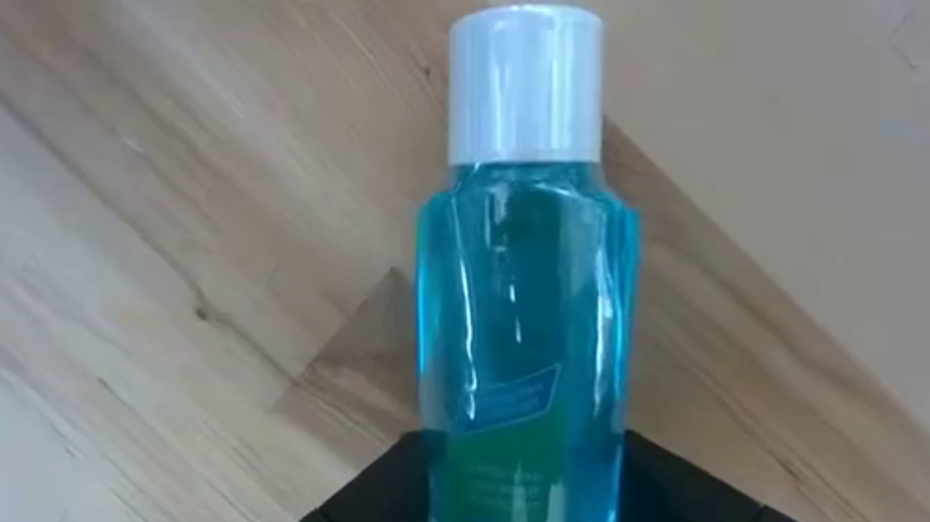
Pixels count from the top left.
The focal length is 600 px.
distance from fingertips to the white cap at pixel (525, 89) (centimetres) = 6.0
